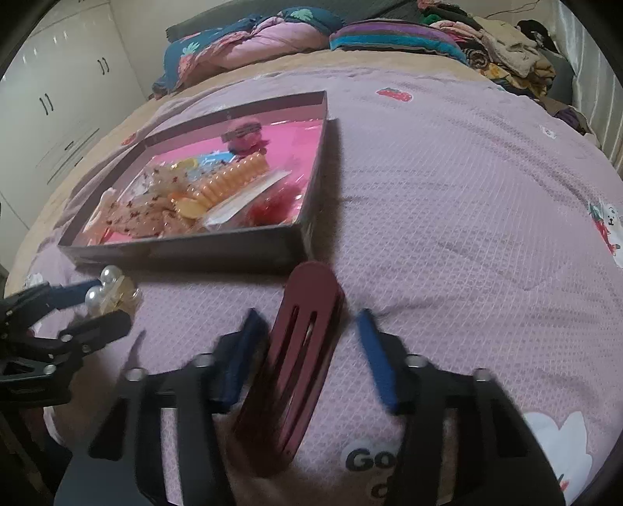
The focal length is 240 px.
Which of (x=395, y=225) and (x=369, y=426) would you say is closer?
(x=369, y=426)

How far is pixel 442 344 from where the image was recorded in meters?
0.095

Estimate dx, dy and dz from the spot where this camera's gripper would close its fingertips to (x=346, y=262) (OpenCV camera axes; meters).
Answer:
(0.020, -0.033, 0.003)

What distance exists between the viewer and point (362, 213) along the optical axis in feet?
0.499

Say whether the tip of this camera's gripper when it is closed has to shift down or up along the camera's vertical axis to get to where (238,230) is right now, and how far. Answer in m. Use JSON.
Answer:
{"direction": "up", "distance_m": 0.048}

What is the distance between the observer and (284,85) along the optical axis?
38.3cm

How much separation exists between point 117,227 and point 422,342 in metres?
0.209

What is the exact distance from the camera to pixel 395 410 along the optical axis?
0.063m

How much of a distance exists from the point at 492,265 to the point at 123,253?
243 millimetres

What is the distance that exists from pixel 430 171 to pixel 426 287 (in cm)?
10.5

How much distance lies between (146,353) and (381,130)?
0.917 ft

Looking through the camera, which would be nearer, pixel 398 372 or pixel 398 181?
pixel 398 372

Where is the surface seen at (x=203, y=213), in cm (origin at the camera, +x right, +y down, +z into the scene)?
(-7.1, -2.8, 14.7)

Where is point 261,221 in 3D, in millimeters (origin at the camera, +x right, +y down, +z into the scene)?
(-31, -22, 151)

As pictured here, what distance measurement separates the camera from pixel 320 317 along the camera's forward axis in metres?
0.106

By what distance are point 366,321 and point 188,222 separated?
12.5 cm

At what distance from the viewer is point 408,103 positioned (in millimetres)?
259

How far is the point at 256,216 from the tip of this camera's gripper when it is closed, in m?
0.072

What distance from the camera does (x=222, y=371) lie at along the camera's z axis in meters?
0.073

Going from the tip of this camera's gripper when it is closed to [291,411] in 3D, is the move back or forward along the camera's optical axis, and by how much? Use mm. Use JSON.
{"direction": "back", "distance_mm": 40}

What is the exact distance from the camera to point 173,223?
144 mm

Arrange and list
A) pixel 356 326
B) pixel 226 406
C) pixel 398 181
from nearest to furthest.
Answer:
pixel 226 406 < pixel 356 326 < pixel 398 181

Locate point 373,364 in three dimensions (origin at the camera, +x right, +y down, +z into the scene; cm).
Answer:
(2.5, 4.2, 8.4)

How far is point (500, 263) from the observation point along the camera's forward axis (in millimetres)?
110

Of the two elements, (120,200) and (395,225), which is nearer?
(395,225)

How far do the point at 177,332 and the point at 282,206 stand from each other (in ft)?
0.354

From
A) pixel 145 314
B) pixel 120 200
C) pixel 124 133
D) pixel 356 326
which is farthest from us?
pixel 124 133
